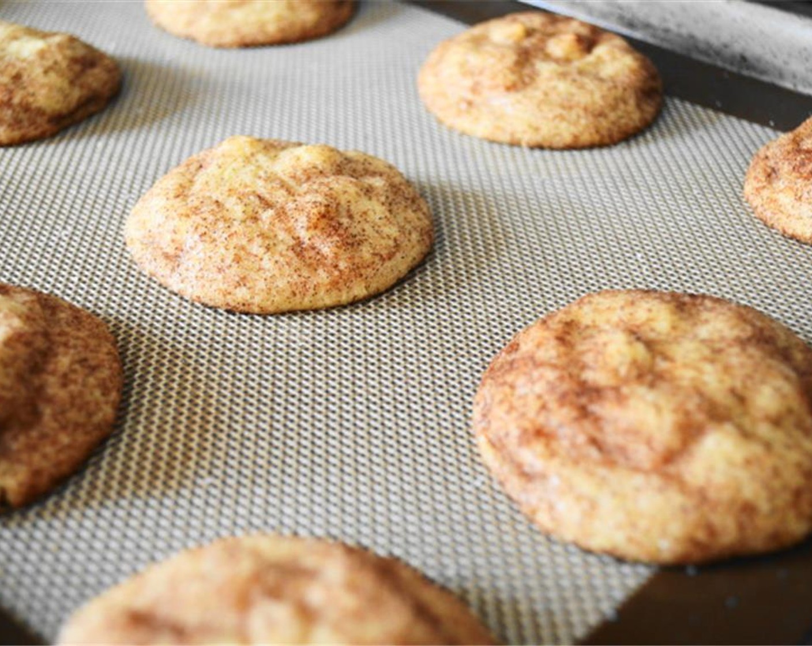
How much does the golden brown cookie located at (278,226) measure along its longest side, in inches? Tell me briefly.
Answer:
around 2.9 inches
